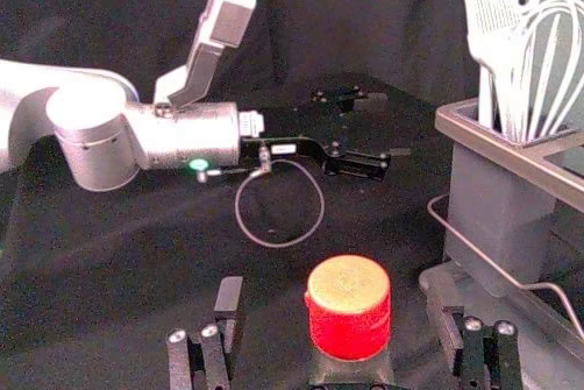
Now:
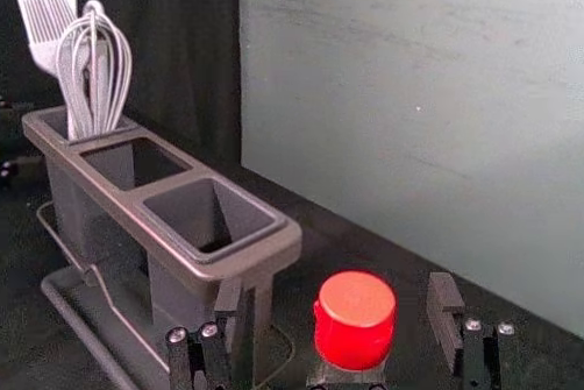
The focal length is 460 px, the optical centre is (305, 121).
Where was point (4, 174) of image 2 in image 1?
[383, 164]
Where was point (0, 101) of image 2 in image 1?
[358, 92]
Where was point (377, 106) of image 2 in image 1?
out of view
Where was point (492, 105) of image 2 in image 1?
out of view
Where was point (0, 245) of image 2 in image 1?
[357, 230]
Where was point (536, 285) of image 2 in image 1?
out of view
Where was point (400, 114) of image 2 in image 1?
out of view
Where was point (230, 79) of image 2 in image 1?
hidden
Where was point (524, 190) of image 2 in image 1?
out of view
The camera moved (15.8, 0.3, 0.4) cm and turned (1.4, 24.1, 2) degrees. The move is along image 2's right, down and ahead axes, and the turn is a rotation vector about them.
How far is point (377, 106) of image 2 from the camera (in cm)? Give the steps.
Match in image 1: out of view, so can't triangulate
Depth by eye ≈ 80.6 cm
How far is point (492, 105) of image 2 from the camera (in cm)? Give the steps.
Match in image 1: out of view, so can't triangulate
Depth by eye ≈ 67.4 cm
